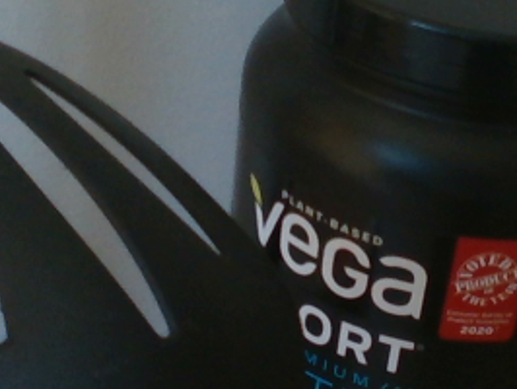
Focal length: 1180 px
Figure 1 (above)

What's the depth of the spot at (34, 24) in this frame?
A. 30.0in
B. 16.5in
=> B
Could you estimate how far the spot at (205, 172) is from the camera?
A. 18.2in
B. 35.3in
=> A
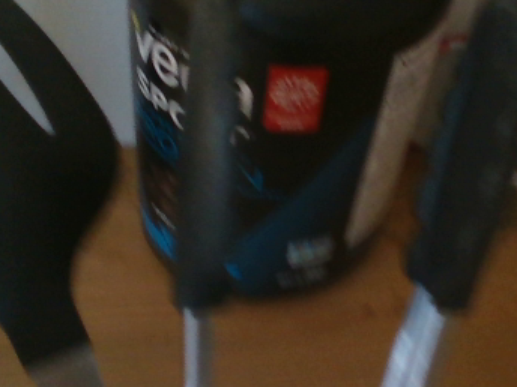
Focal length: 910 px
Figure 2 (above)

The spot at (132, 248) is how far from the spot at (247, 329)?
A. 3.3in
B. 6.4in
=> A
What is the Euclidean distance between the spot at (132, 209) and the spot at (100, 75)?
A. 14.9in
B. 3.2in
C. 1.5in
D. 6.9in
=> B
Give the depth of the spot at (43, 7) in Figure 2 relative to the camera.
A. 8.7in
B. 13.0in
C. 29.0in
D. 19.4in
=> D
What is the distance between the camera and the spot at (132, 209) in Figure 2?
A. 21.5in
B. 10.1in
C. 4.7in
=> A
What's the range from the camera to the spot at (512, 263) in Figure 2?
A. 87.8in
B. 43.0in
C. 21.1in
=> C
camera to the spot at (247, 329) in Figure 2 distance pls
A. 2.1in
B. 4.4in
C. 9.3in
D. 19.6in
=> D
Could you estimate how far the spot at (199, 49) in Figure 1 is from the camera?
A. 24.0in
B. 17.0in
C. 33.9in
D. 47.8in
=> B
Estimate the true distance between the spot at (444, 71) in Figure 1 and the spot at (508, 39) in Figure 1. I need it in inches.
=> 0.7in
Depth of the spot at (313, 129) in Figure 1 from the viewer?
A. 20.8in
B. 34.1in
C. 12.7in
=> C
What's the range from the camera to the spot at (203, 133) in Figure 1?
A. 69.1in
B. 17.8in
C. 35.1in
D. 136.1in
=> B
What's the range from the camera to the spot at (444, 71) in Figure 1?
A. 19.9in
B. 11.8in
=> B
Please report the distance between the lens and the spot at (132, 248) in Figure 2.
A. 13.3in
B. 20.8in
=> B
